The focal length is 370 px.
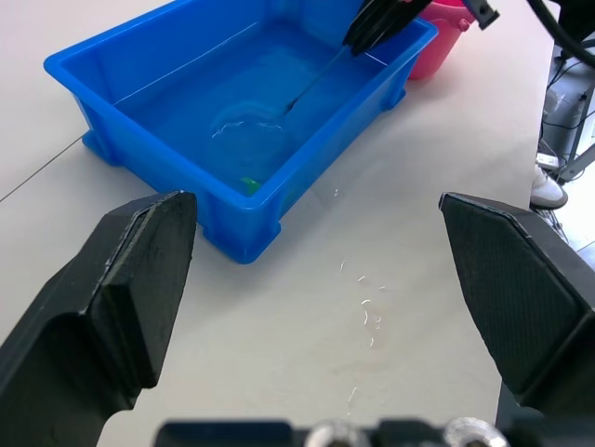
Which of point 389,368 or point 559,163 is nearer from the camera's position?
point 389,368

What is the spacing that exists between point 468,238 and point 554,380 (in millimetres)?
33

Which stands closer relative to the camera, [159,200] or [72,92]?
[159,200]

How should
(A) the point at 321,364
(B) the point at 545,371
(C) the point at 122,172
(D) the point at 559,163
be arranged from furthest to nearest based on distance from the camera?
(D) the point at 559,163, (C) the point at 122,172, (A) the point at 321,364, (B) the point at 545,371

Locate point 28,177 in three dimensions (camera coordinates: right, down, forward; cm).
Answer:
(-16.9, -2.9, 22.8)

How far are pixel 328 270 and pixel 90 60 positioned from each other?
0.196 meters

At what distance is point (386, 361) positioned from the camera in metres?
0.195

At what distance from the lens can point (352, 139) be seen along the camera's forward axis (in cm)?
28.8

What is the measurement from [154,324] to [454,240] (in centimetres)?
7.2

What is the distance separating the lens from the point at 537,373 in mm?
63

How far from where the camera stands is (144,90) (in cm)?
26.4

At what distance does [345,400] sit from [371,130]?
0.214 meters

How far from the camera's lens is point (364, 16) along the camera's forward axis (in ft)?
0.815

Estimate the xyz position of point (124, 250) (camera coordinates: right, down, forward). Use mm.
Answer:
(-29, 5, 62)

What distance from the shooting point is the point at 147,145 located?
17.9 centimetres

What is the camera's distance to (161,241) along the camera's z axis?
0.071 meters

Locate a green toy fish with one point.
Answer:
(249, 184)

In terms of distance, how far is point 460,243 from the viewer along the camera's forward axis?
3.49 inches
